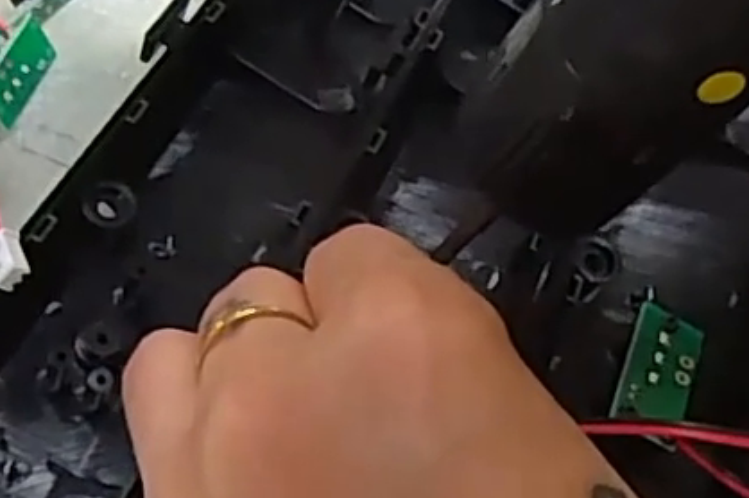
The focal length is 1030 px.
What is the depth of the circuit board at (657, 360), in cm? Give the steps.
Opposite edges: (652, 299), (619, 419)
Actual size: about 2.6 cm
Size in pixels = sqrt((652 - 619)^2 + (419 - 299)^2) = 124 px
Depth = focal length * actual size / size in pixels = 1030 * 2.6 / 124 = 21.6 cm
